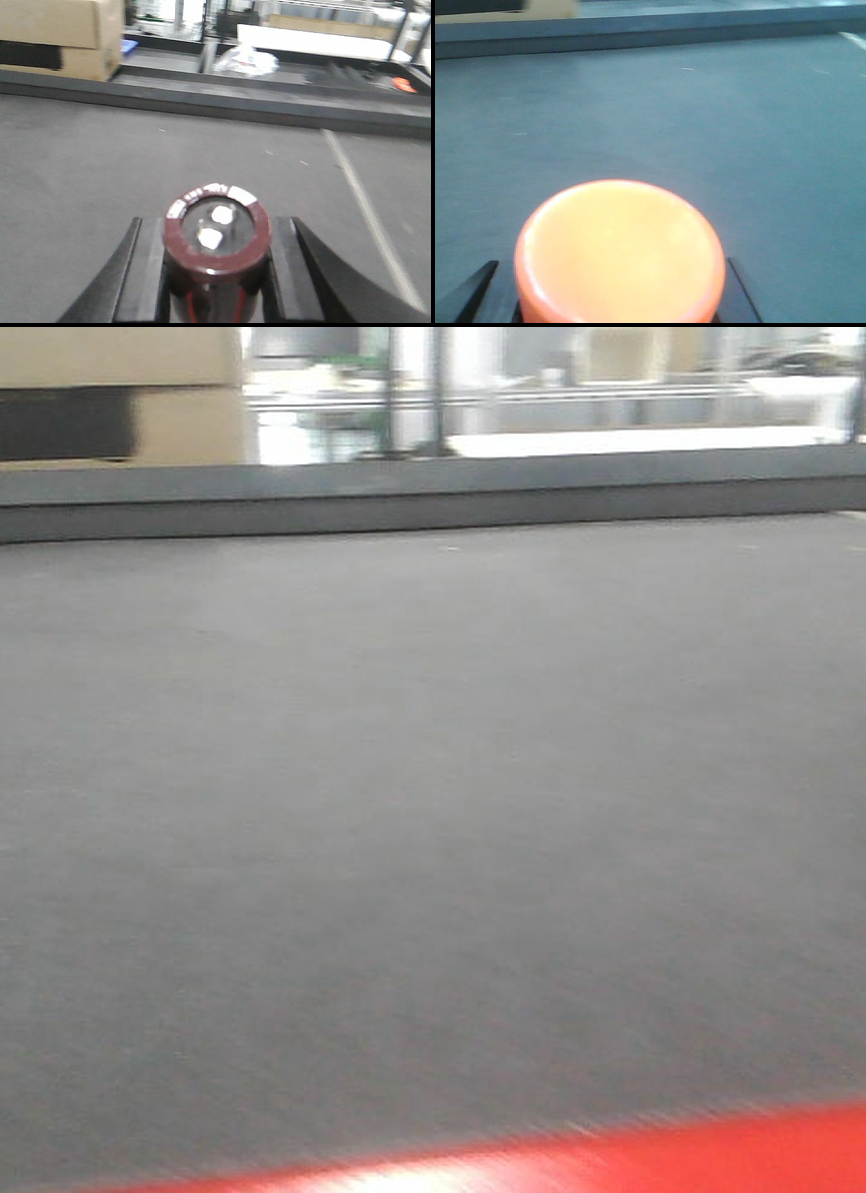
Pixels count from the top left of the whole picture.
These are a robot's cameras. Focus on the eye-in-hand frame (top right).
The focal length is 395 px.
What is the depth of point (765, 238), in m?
0.536
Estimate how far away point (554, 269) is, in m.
0.086
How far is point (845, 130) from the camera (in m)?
0.724
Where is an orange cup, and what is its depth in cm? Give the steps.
Location: (619, 269)
Edge pixels: (516, 279), (724, 279)
Size in pixels = 724 - 516 = 208 px
Physical size ~ 4.5 cm
Distance = focal length * physical size / size in pixels = 395 * 4.5 / 208 = 8.5 cm
